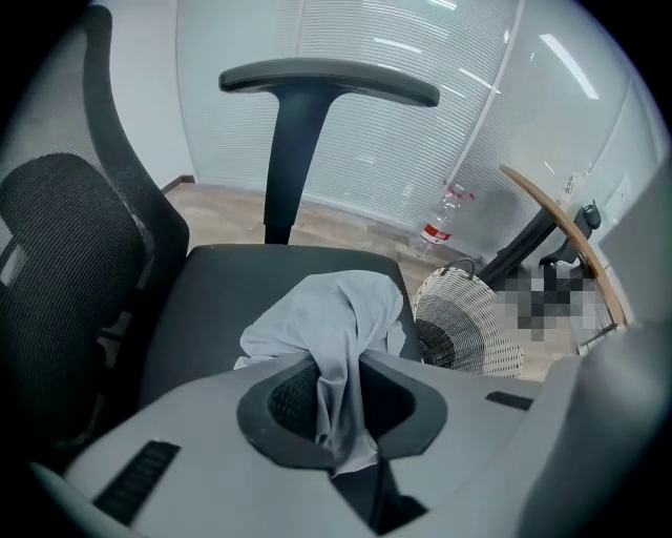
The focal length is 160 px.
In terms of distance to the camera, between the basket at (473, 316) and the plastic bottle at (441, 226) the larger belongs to the plastic bottle.
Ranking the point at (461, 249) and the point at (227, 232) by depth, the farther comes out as the point at (461, 249).
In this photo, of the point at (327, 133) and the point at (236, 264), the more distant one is the point at (327, 133).
